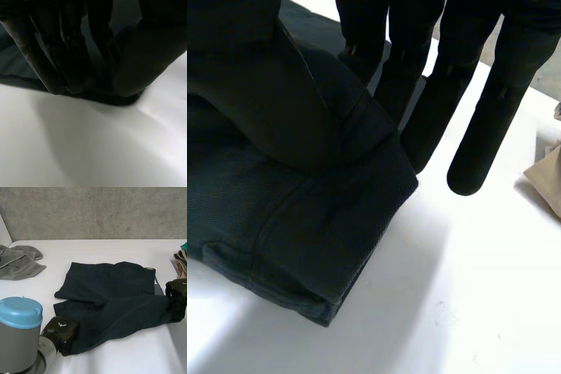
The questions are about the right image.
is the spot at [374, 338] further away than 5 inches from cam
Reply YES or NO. YES
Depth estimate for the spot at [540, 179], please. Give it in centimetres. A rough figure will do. 28 centimetres
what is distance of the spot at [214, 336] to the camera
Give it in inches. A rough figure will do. 6 inches
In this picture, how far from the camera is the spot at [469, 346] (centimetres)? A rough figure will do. 18 centimetres
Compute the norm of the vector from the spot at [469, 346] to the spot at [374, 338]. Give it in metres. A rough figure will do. 0.06 metres
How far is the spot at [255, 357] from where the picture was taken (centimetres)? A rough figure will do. 14 centimetres
